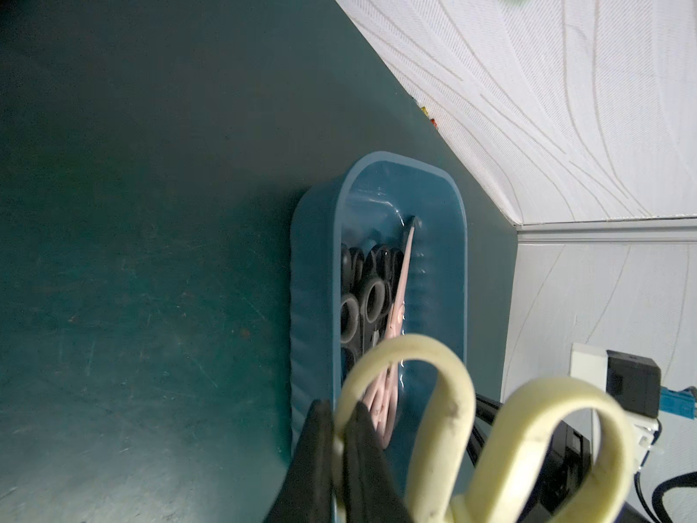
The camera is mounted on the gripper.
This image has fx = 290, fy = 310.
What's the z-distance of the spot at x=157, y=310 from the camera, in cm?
About 15.2 centimetres
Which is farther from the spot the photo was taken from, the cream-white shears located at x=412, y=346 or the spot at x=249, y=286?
The spot at x=249, y=286
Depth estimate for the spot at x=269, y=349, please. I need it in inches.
About 7.8 inches
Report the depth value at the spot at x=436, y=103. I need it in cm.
About 33.8 centimetres
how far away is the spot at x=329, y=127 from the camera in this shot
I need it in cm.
About 22.9 centimetres
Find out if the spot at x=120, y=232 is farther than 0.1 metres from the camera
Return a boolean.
True
